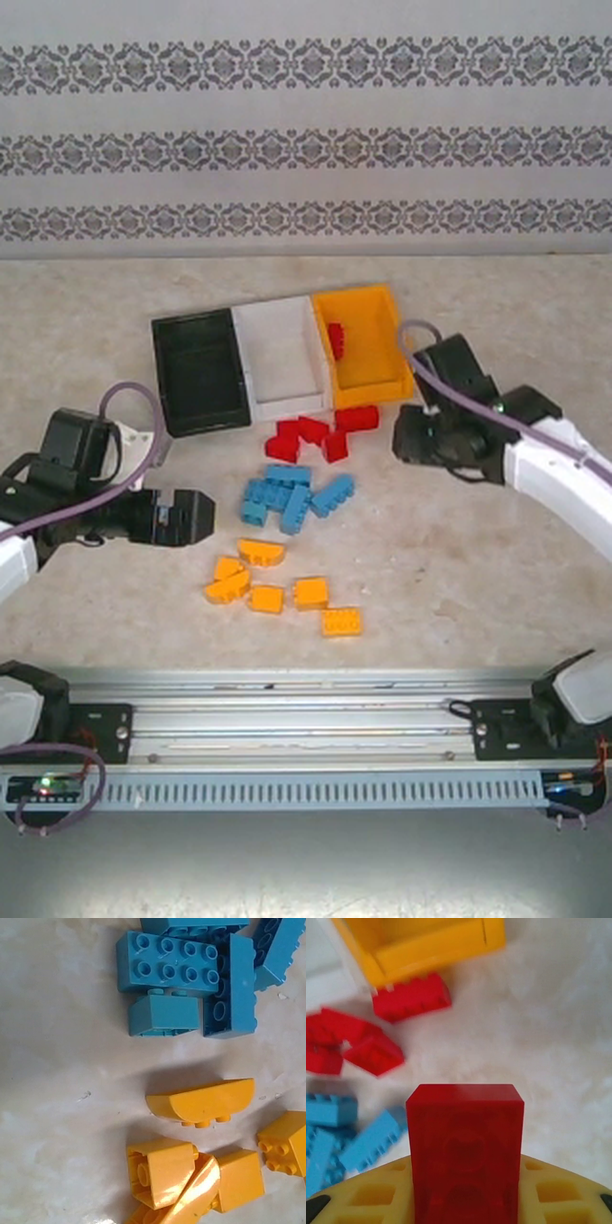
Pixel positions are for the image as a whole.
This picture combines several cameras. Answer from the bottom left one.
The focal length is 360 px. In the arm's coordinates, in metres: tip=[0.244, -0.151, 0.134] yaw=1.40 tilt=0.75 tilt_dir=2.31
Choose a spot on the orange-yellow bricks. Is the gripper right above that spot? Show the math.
Orange-yellow bricks: at (189, 1182)
Going straight down, the gripper lands at: (60, 1155)
Offset right in the picture ≈ 0.066 m
Offset up in the picture ≈ -0.015 m
Picture right, in the arm's axes = (cos(yaw), sin(yaw)) = (cos(1.40), sin(1.40)) = (0.170, 0.985)
Picture up, in the arm's axes = (-sin(yaw), cos(yaw)) = (-0.985, 0.170)
Move = offset right × picture right + offset up × picture up = 0.066 × (0.170, 0.985) + (-0.015) × (-0.985, 0.170) = (0.026, 0.062) m
Goal = tip + move = (0.244, -0.151) + (0.026, 0.062) = (0.270, -0.089) m
Distance to move = √(0.026² + 0.062²) = 0.067 m
Lined up (within 0.02 m)? 0.067 ≥ 0.02, so no
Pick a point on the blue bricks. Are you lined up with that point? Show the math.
Blue bricks: at (194, 968)
Going straight down, the gripper lands at: (60, 1155)
Offset right in the picture ≈ 0.073 m
Offset up in the picture ≈ 0.116 m
Picture right, in the arm's axes = (cos(yaw), sin(yaw)) = (cos(1.40), sin(1.40)) = (0.170, 0.985)
Picture up, in the arm's axes = (-sin(yaw), cos(yaw)) = (-0.985, 0.170)
Move = offset right × picture right + offset up × picture up = 0.073 × (0.170, 0.985) + 0.116 × (-0.985, 0.170) = (-0.102, 0.092) m
Goal = tip + move = (0.244, -0.151) + (-0.102, 0.092) = (0.142, -0.059) m
Distance to move = √((-0.102)² + 0.092²) = 0.137 m
Lined up (within 0.02 m)? 0.137 ≥ 0.02, so no
